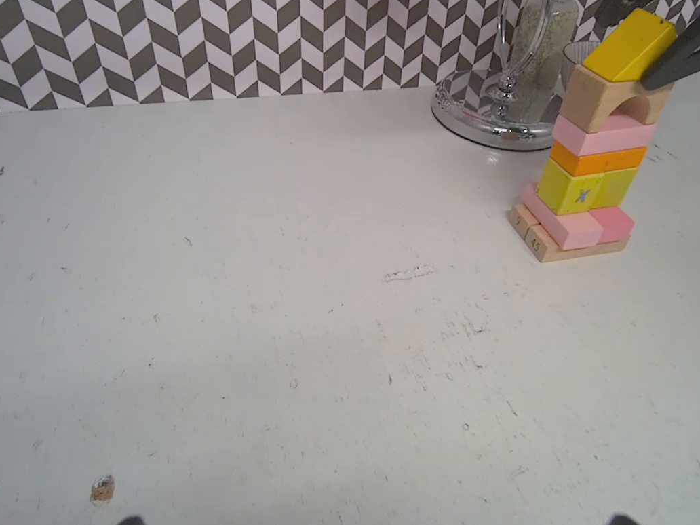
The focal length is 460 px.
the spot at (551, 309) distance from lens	30.2 cm.
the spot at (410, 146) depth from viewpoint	45.4 cm.
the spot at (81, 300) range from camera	28.3 cm.
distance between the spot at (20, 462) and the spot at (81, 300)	9.6 cm.
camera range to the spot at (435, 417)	23.9 cm.
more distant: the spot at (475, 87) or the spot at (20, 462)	The spot at (475, 87).
